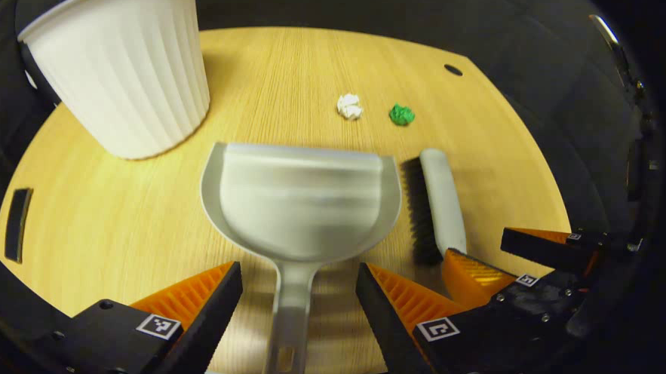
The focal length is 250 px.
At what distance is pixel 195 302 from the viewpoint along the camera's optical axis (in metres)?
0.09

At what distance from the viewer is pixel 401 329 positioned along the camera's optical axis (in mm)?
81

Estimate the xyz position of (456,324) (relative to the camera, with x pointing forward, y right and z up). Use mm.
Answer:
(71, 51, -61)

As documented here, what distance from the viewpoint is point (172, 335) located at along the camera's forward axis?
54mm

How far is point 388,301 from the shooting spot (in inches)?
4.06

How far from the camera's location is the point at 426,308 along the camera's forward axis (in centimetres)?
9.5

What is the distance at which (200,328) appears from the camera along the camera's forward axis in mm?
70

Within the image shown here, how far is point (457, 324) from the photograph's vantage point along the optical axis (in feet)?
0.23

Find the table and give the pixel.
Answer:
(131, 226)

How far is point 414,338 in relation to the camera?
0.07 m

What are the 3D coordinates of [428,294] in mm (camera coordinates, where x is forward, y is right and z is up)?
(106, 51, -62)
